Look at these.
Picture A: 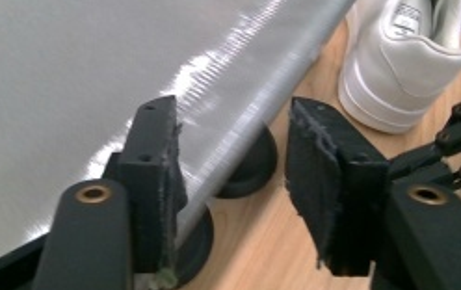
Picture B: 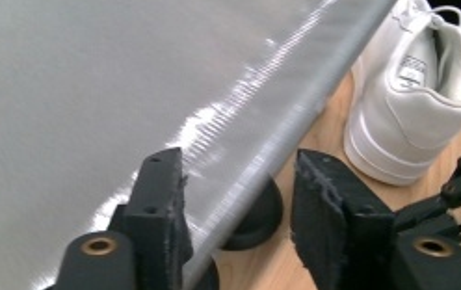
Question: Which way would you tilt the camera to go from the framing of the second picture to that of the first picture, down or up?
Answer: down

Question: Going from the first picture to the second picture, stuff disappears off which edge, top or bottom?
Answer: bottom

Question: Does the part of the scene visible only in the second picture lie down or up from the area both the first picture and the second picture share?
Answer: up

